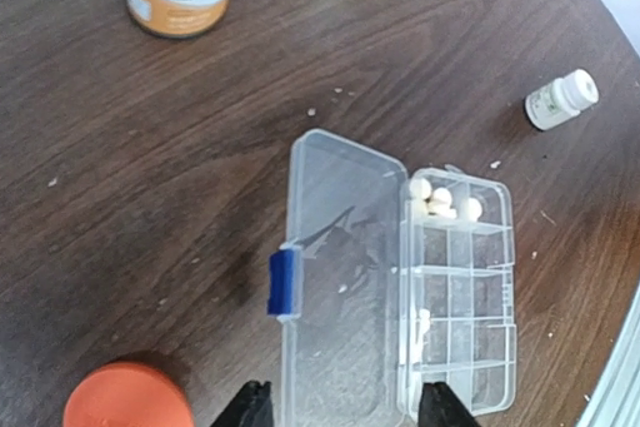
- Moving the small white bottle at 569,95 horizontally to reach the orange cap at 126,421: right or left?
- left
- If the gripper picked up the small white bottle, would it bring it closer to the camera or farther from the camera to place it at the orange cap at 126,421?
- closer
- I need the gripper to get closer to the orange cap at 126,421. In the image, should it go down or up?
- down
- vertically in the picture, does the orange cap at 126,421 go down or up to reach the small white bottle?
- up
